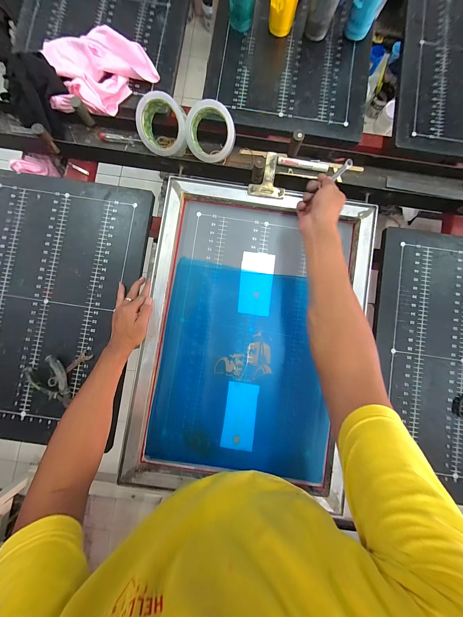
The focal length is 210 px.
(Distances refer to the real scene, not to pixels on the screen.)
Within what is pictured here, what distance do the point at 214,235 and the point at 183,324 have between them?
0.217 metres

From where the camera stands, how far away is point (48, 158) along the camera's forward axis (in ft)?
1.860

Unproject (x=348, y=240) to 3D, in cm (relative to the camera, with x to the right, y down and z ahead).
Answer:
(27.3, -15.9, 49.4)

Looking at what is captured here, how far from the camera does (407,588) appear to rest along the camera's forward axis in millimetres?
149

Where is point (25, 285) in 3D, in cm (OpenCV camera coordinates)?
(-47.3, -5.4, 48.8)

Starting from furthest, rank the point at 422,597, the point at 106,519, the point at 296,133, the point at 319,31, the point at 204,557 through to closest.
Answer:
the point at 106,519 > the point at 319,31 > the point at 296,133 > the point at 204,557 > the point at 422,597

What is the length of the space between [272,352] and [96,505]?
1.702 metres

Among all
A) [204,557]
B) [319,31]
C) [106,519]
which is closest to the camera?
[204,557]

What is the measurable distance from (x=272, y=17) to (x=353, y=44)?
0.218m

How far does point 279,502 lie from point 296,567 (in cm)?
9.3

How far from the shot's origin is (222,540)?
0.760 ft

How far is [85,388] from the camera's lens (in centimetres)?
37.9

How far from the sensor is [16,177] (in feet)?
1.667

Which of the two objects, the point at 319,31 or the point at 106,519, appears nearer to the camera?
the point at 319,31

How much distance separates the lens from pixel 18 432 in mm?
464

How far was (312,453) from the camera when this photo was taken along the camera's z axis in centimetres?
46.8

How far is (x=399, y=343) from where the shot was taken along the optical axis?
0.483 metres

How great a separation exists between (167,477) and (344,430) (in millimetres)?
384

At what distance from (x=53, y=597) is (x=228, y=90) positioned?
0.891m

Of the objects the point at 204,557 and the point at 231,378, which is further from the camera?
the point at 231,378

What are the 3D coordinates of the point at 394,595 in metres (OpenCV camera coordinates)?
(0.115, 0.202, 0.149)

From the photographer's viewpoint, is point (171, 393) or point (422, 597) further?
point (171, 393)

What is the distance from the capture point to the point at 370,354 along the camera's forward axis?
301mm
